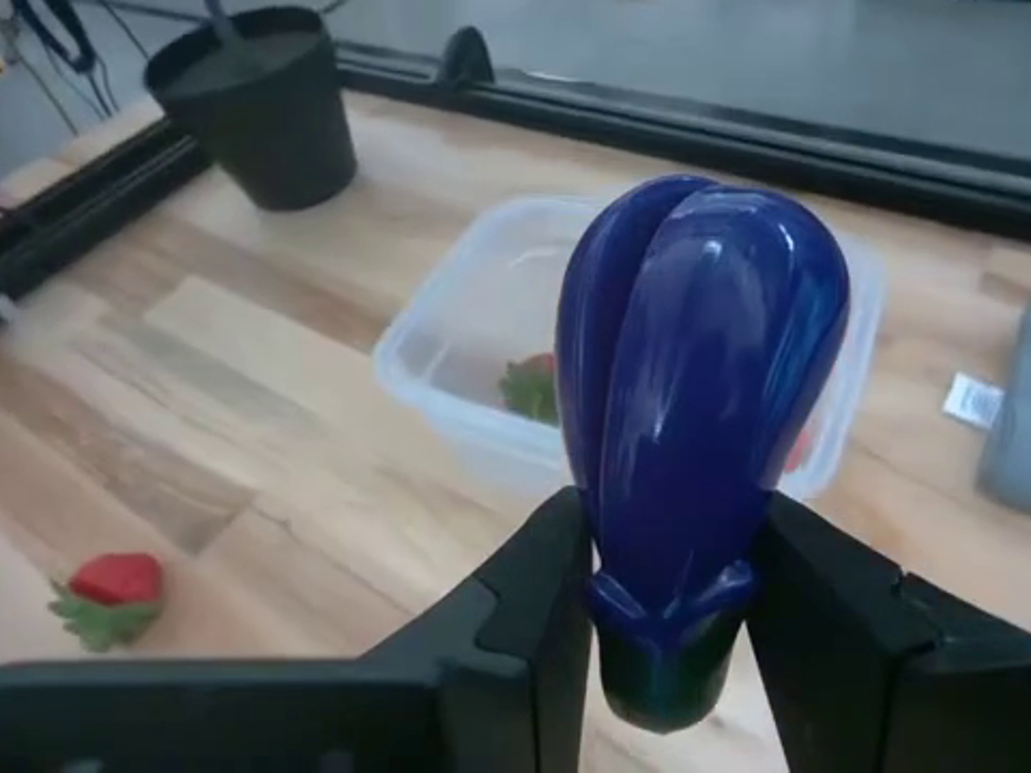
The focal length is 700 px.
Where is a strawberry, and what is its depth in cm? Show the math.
Position in the image: (110, 600)
Endpoints: (88, 563), (139, 635)
Span in the image = √((139 − 88)² + (635 − 563)²) = 88 px
Physical span ≈ 3.7 cm
Depth = focal length × physical span ÷ span in the image = 700 × 3.7 ÷ 88 = 29.4 cm
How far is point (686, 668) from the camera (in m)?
0.086
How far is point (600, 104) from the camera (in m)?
0.496
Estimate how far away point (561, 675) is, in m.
0.070
